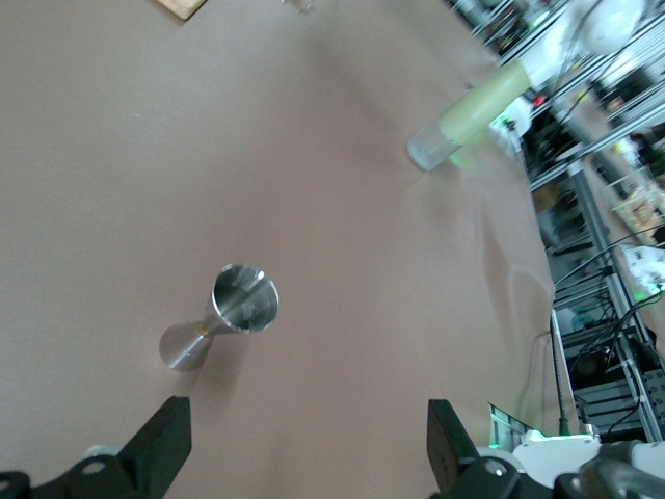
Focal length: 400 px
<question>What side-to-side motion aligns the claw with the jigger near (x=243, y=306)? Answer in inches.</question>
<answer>2.2 in left to line up with the jigger near (x=243, y=306).</answer>
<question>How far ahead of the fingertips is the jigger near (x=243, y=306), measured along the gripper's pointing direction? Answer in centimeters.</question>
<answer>Roughly 12.2 cm.</answer>
